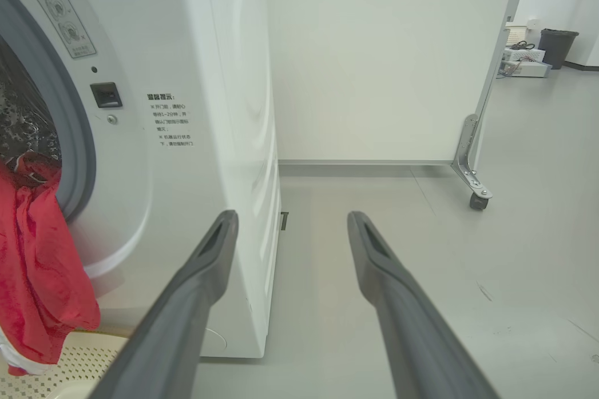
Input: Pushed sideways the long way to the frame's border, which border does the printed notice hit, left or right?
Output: right
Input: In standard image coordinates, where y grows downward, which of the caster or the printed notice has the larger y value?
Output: the caster
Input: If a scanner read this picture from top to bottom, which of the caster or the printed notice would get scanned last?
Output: the caster
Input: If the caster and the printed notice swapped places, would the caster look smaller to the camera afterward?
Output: no
